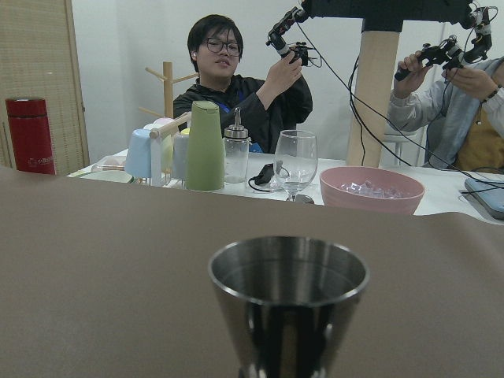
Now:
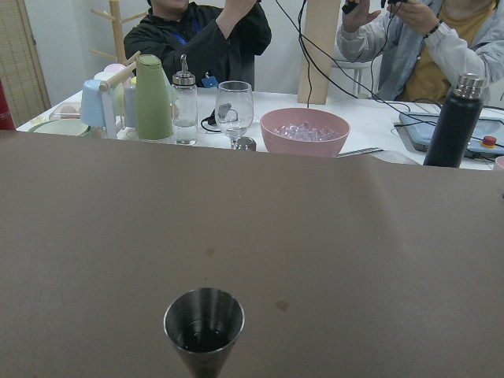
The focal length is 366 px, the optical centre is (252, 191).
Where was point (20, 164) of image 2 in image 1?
[56, 207]
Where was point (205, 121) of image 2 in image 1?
[253, 180]
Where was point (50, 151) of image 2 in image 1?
[90, 195]
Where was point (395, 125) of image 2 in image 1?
[462, 192]
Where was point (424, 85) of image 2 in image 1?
[479, 155]
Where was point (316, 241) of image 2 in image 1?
[431, 312]
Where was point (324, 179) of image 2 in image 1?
[414, 237]
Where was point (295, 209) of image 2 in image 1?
[389, 270]
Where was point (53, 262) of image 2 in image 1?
[82, 321]
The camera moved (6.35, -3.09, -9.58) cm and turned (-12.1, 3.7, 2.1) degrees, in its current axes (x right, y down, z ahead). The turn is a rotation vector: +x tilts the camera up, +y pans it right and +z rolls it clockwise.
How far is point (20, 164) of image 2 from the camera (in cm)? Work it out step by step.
Same point in image 1: (56, 207)
Lens distortion: small
With the camera's turn undone = (56, 207) rotated by (12.1, -3.7, -2.1) degrees = (21, 136)
Disparity in y = 136 - 164 = -28 px
Pixels from centre = 136 - 191 = -55 px
Depth = (focal length * move down - pixels from centre * move ahead) / disparity = (366 * (-3.09) - (-55) * (-9.58)) / (-28) = (-1130.94 - 526.9) / (-28) = -1657.84 / (-28) = 59.2 cm
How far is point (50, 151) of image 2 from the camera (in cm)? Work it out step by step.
Same point in image 1: (90, 195)
Lens distortion: small
With the camera's turn undone = (90, 195) rotated by (12.1, -3.7, -2.1) degrees = (56, 122)
Disparity in y = 122 - 151 = -29 px
Pixels from centre = 122 - 191 = -69 px
Depth = (focal length * move down - pixels from centre * move ahead) / disparity = (366 * (-3.09) - (-69) * (-9.58)) / (-29) = (-1130.94 - 661.02) / (-29) = -1791.96 / (-29) = 61.8 cm
